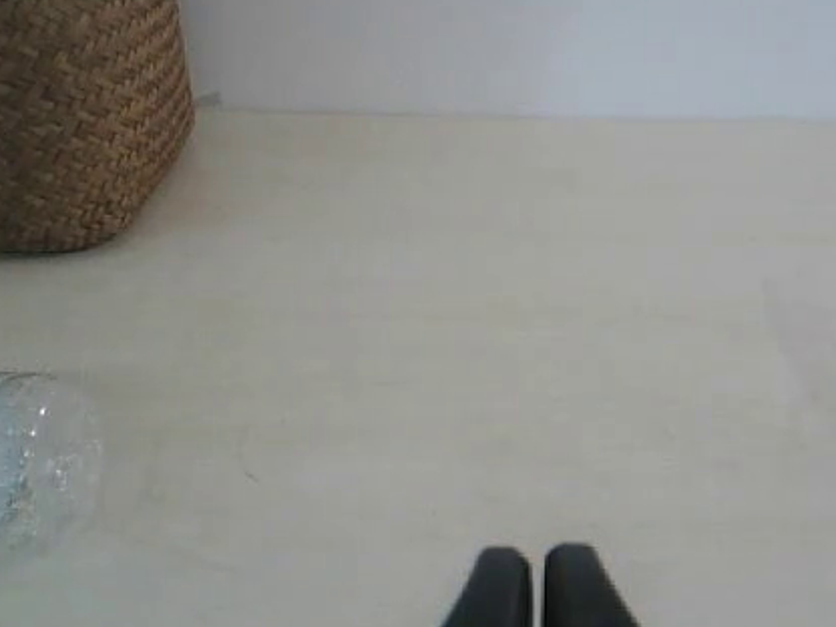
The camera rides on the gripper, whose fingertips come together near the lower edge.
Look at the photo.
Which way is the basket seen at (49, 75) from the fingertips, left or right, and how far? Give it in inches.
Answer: 8.7 to the left
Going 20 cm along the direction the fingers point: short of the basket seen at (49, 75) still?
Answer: yes
